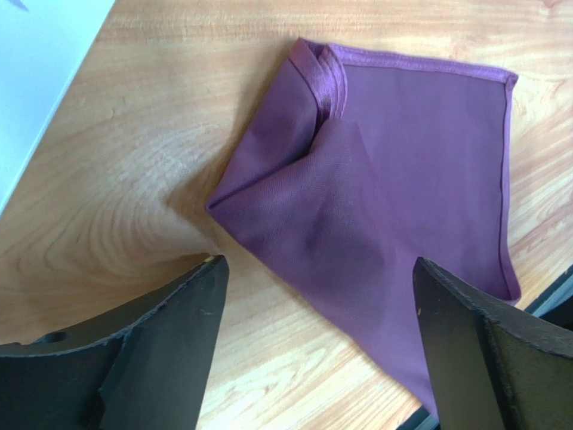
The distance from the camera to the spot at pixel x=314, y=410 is 19.3 cm.
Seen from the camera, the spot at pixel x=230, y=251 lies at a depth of 15.9 cm.
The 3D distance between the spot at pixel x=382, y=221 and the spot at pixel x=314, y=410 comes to 10.1 cm.
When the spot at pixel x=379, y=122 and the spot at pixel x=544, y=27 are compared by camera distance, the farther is the spot at pixel x=544, y=27.
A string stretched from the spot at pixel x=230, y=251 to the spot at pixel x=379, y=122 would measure 10.2 cm.
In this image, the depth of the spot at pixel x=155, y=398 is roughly 8.9 cm.
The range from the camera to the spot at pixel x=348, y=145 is 17.1 cm.
